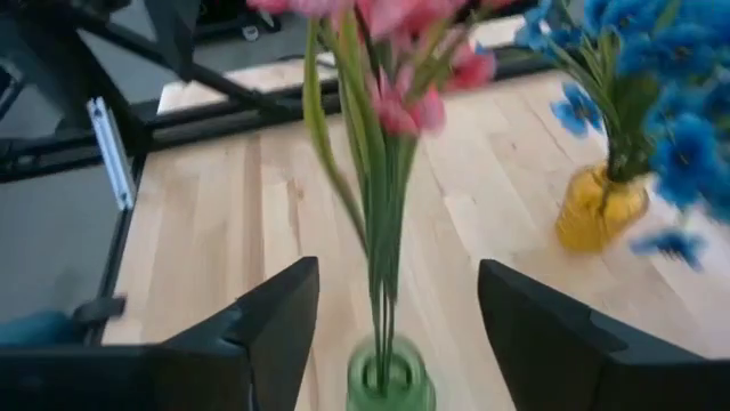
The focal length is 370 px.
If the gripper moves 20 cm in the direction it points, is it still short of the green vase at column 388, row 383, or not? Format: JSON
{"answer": false}
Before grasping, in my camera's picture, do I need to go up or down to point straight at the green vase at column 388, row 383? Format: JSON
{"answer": "down"}
